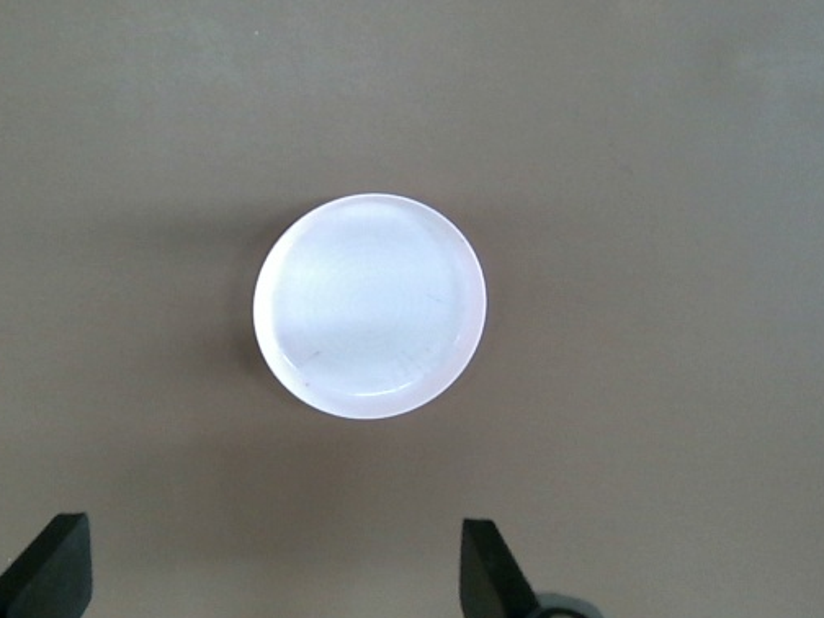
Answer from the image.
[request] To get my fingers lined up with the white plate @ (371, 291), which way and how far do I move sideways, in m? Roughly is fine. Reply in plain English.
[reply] To line the gripper up with the white plate @ (371, 291), it needs to move 0.05 m right.
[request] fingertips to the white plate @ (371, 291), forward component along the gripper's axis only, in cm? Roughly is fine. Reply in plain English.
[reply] Looking down the gripper's axis, the fingertips are behind the white plate @ (371, 291) by 36 cm.
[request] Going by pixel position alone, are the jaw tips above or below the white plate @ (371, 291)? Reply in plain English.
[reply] In the photo, the jaw tips are below the white plate @ (371, 291).
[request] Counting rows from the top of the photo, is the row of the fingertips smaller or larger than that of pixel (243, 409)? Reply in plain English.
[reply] The row number is larger for the fingertips.
